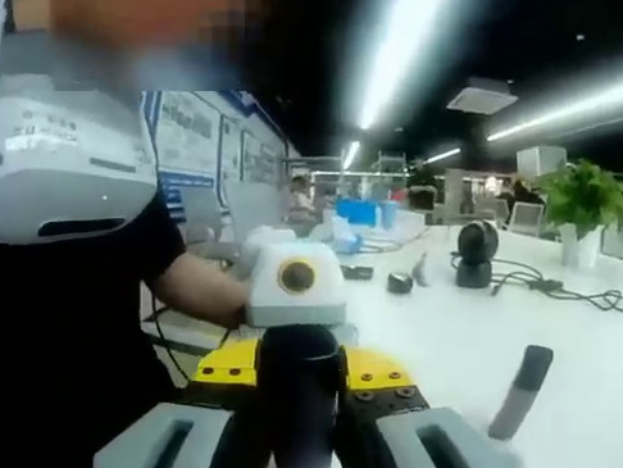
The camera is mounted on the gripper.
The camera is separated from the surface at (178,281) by 14.0 in.
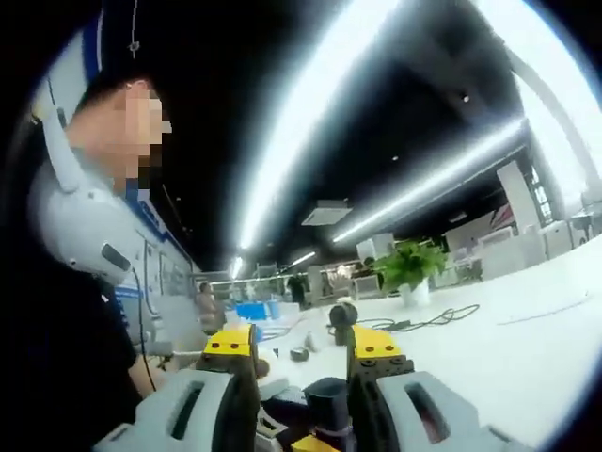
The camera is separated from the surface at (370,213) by 170.0 in.
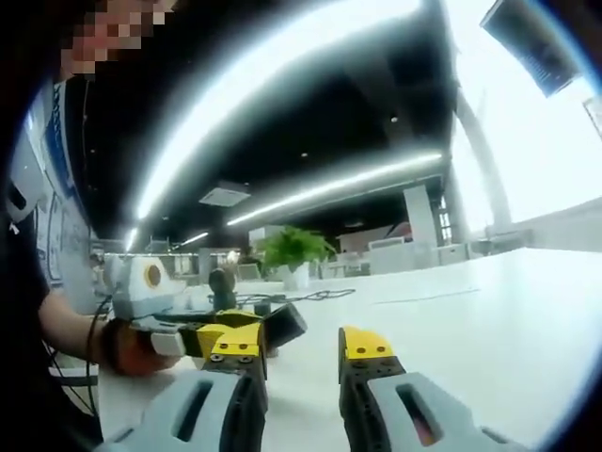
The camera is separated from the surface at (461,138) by 77.1 in.
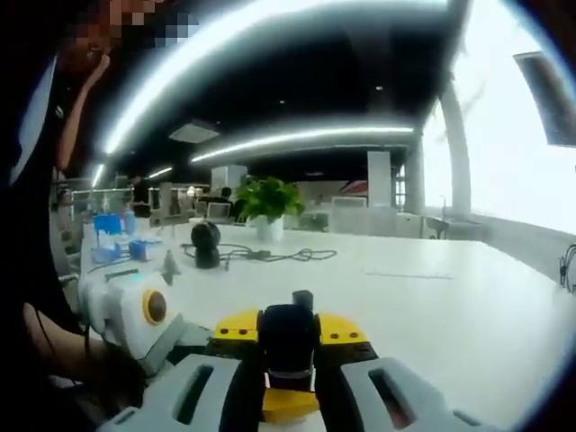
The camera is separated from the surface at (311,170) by 182.6 in.
